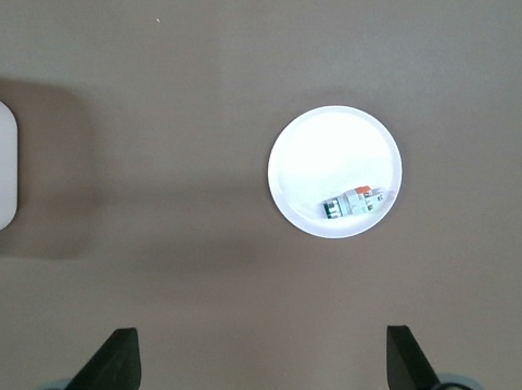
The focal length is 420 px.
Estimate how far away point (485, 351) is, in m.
0.634
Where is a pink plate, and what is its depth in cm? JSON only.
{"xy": [316, 153], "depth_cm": 59.2}
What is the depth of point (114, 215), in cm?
61.4
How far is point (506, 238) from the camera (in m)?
0.608
